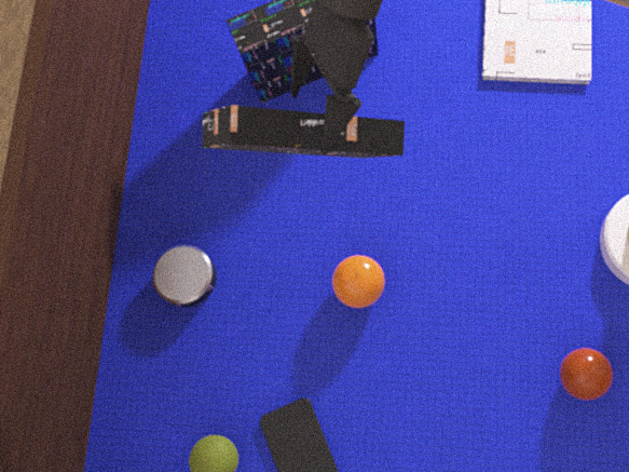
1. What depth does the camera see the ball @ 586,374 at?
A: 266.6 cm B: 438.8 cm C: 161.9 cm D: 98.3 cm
D
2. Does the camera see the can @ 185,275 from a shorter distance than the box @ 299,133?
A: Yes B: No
B
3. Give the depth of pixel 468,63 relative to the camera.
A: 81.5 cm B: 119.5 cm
B
